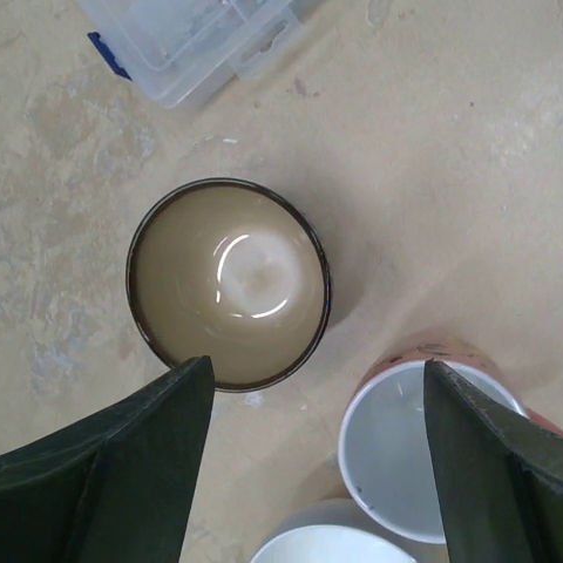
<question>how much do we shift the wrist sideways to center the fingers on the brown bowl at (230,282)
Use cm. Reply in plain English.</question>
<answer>With respect to the gripper tips, the lateral displacement of the brown bowl at (230,282) is 6.2 cm to the left.</answer>
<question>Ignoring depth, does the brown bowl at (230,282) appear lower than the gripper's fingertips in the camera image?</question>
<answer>No.</answer>
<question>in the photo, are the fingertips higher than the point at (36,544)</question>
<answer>Yes.</answer>
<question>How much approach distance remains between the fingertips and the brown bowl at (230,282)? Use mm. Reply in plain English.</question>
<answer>The gripper's remaining advance to be level with the brown bowl at (230,282) is 130 mm.</answer>
